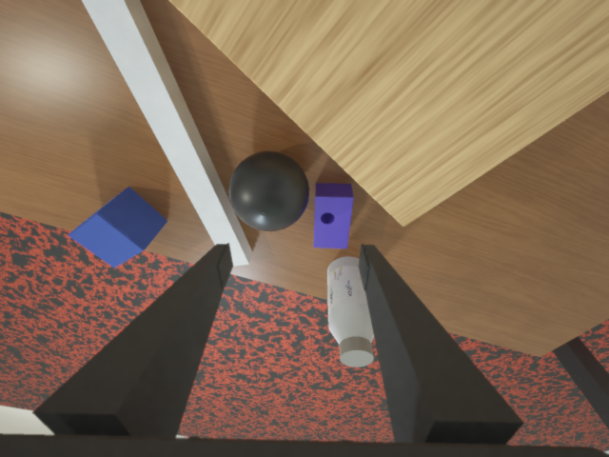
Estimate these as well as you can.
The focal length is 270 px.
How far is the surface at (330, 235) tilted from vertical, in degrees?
90°.
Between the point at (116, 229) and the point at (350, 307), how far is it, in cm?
23 cm.
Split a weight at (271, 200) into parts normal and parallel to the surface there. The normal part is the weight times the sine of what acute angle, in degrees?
68°.
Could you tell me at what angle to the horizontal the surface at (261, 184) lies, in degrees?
38°.
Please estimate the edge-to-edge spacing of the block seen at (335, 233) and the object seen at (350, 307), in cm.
3 cm.
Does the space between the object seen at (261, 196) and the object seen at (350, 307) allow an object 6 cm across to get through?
Yes.
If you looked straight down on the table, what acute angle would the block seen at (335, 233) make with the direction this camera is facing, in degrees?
4°.
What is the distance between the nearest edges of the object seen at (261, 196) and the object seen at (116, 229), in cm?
10 cm.
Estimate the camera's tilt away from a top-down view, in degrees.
37°.
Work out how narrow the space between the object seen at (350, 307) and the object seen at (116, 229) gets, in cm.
19 cm.
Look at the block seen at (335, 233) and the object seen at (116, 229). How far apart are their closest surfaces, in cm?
16 cm.
